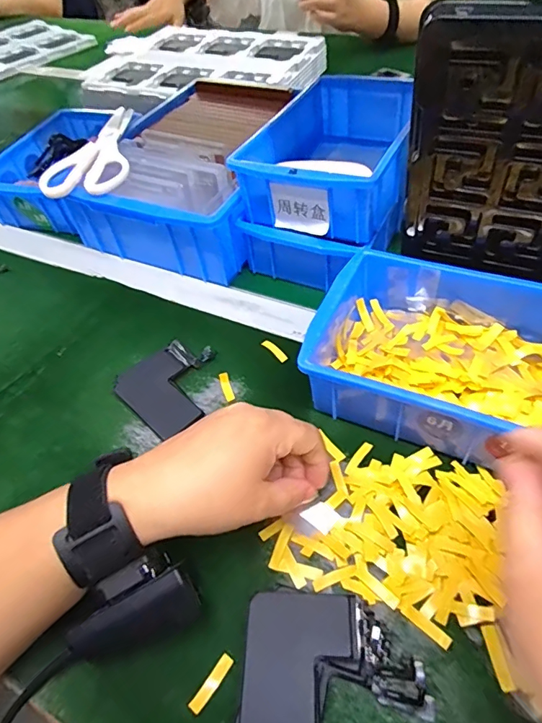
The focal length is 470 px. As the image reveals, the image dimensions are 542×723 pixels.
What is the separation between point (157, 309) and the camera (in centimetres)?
45.6

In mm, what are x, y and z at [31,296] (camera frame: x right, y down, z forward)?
(-254, -70, 498)

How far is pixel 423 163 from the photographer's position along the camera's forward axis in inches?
11.99

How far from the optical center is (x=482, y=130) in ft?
0.897

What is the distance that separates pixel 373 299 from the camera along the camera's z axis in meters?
0.409

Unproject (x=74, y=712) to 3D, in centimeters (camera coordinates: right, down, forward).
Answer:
(-10.5, 18.8, 25.6)

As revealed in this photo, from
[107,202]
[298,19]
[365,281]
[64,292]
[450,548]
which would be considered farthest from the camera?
[298,19]

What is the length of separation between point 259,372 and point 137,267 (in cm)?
20.1

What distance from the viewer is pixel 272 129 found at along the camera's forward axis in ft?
1.408

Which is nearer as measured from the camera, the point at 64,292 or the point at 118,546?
the point at 118,546

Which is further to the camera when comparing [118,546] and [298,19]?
[298,19]

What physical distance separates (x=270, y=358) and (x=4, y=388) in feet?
0.767

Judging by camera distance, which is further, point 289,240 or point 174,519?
point 289,240

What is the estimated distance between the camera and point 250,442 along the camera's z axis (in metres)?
0.260

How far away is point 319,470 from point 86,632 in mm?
157

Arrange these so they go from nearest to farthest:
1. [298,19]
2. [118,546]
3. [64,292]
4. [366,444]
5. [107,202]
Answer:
[118,546] < [366,444] < [107,202] < [64,292] < [298,19]

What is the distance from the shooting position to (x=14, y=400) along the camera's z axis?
1.319 ft

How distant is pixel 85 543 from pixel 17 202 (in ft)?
1.561

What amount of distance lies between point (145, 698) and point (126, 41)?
1204mm

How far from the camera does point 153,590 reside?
0.836 feet

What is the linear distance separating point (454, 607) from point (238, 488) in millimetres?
142

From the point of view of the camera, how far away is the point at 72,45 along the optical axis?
1.015m

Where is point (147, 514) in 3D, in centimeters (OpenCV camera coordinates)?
(-6.3, 7.8, 24.1)
